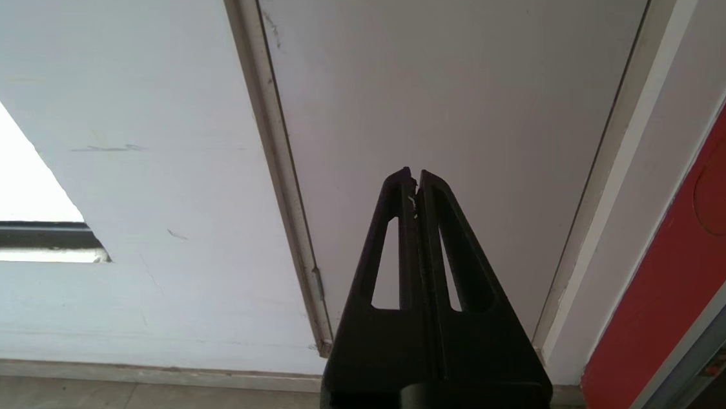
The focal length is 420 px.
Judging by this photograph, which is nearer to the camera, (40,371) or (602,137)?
(602,137)

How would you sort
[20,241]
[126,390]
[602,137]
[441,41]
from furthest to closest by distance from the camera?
[126,390], [20,241], [602,137], [441,41]

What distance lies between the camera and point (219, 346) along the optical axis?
112.2 cm

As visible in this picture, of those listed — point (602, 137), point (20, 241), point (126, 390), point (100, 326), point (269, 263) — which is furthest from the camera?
point (126, 390)

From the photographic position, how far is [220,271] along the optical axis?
909 mm

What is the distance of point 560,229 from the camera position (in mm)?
773

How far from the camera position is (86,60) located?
619 millimetres

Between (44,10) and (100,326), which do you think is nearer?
(44,10)

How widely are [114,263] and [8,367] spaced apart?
752 mm

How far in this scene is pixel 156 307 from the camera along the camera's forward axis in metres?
1.026

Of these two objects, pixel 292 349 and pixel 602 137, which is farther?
pixel 292 349

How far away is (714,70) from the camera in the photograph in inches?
20.57

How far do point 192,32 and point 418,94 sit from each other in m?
0.327

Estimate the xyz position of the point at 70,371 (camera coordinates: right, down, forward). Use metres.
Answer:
(-0.875, 0.502, 1.285)

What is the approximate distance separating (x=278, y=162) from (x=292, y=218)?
0.131 meters

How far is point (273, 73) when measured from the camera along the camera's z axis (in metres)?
0.633

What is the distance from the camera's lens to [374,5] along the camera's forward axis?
554 mm

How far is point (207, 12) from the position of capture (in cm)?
55.8

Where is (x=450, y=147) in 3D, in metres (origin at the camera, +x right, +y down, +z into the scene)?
(0.143, -0.093, 0.681)

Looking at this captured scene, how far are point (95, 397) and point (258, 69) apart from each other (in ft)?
3.872

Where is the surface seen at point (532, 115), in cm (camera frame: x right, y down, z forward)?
(25.8, -13.6, 63.0)

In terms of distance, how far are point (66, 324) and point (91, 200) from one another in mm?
524

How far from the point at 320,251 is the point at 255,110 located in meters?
0.344
